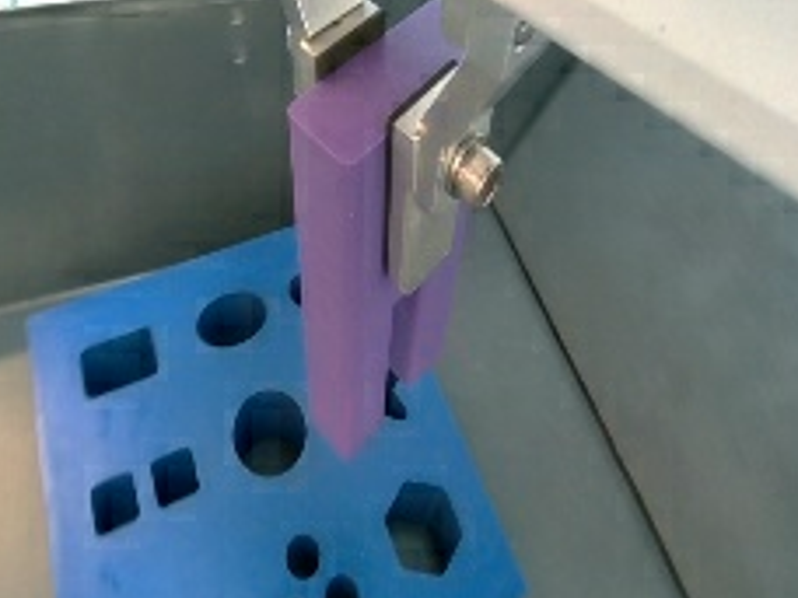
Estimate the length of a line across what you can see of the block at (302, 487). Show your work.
Actual size: about 22.8 cm
Edges: (55, 570), (460, 435)
Size in the image = sqrt((460 - 55)^2 + (570 - 435)^2) = 427 px
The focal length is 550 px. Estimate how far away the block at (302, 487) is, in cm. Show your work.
Depth = focal length * actual size / size in the image = 550 * 22.8 / 427 = 29.4 cm
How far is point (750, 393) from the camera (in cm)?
34.0
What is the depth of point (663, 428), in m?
0.371
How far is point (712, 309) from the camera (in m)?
0.361
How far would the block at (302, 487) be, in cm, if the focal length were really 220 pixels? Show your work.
Depth = focal length * actual size / size in the image = 220 * 22.8 / 427 = 11.7 cm
